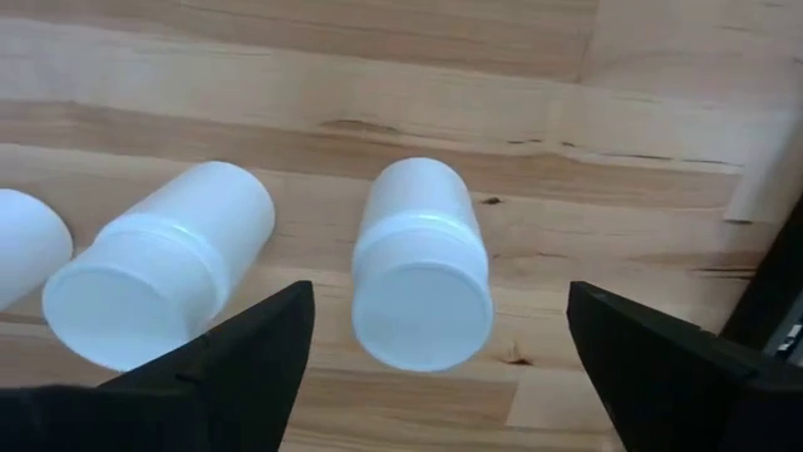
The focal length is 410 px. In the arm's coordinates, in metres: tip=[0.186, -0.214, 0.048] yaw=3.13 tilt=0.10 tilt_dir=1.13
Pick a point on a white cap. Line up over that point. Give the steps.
White cap: pixel (34, 234)
Going straight down, the gripper lands at: (447, 295)
Gap right in the picture ≈ -0.155 m
Gap up in the picture ≈ -0.005 m (measured parallel to the ground, though from here the point appears above the landing spot)
Picture right, in the arm's axes = (cos(yaw), sin(yaw)) = (cos(3.13), sin(3.13)) = (-1.000, 0.012)
Picture up, in the arm's axes = (-sin(yaw), cos(yaw)) = (-0.012, -1.000)
Move = gap right * picture right + gap up * picture up = -0.155 * (-1.000, 0.012) + (-0.005) * (-0.012, -1.000) = (0.155, 0.003) m
New position = tip + move = (0.186, -0.214) + (0.155, 0.003) = (0.341, -0.211) m
Distance to move = sqrt(0.155^2 + 0.003^2) = 0.155 m
Already lined up (within 0.02 m)? 0.155 >= 0.02, so no
